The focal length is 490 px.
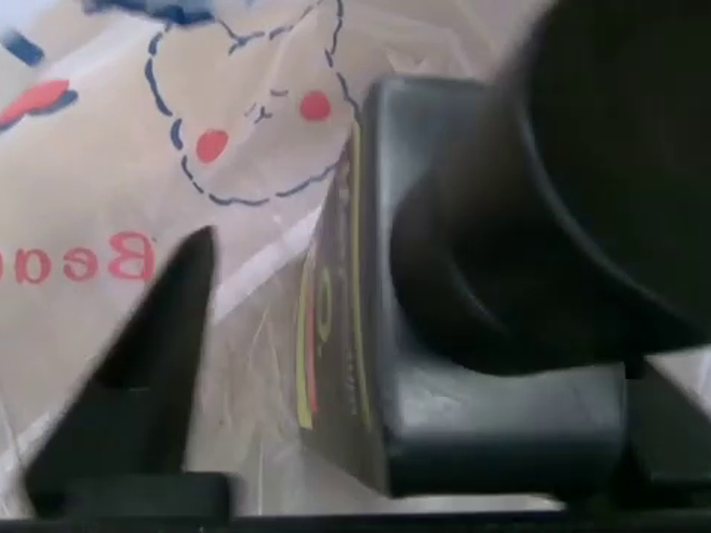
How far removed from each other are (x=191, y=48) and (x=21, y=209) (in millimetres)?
72

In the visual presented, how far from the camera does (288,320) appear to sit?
16.3 cm

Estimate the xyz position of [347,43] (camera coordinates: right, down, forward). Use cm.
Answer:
(-0.3, -8.6, 18.7)

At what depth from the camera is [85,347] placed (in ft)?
0.473

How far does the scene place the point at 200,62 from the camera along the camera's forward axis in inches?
5.86

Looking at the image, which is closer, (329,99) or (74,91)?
(74,91)

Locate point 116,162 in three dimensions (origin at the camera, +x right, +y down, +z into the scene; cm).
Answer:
(-7.6, -3.3, 14.8)

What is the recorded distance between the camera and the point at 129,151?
0.149 metres

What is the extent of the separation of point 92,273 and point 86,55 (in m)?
0.066

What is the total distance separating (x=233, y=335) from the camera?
0.158 metres

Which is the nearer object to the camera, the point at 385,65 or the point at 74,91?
the point at 74,91

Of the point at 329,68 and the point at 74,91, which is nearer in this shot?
the point at 74,91

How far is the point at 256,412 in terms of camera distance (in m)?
0.154

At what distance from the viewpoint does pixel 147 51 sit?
141mm

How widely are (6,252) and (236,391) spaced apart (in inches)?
3.27

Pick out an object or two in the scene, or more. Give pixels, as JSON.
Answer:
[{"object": "dark box", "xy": [488, 421]}]

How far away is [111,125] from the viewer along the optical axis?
0.143m
